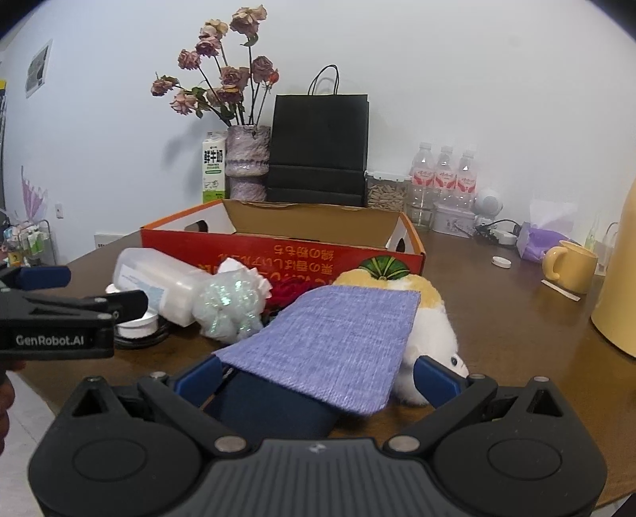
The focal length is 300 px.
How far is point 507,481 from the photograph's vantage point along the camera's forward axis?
0.125ft

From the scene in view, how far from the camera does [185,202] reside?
3.181ft

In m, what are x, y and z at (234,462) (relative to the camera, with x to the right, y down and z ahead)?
(-0.016, 0.034, 0.049)

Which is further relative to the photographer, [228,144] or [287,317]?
[228,144]

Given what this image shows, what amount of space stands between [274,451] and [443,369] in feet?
0.269

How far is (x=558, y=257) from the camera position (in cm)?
41.8

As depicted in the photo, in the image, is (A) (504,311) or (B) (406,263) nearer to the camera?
(B) (406,263)

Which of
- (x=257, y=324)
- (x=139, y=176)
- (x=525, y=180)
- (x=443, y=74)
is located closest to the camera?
(x=257, y=324)

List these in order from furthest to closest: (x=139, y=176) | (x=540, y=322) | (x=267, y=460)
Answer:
(x=139, y=176) > (x=540, y=322) > (x=267, y=460)

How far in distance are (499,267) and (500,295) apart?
150mm

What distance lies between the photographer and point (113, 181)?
3.300 feet

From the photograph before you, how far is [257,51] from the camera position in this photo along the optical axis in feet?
2.294

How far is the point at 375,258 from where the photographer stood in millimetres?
281

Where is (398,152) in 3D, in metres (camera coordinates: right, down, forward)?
(0.224, -0.381, 0.755)

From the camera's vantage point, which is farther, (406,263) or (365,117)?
(365,117)

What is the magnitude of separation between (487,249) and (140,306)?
66.8cm

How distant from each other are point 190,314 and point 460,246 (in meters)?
0.562

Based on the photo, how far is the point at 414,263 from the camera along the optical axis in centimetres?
27.9

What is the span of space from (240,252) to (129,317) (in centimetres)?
16.5

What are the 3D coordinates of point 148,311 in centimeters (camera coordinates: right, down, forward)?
(-14.9, 2.1, 22.8)

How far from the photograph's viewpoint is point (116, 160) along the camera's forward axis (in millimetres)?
960

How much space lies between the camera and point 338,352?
16.4cm

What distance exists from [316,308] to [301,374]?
0.058m
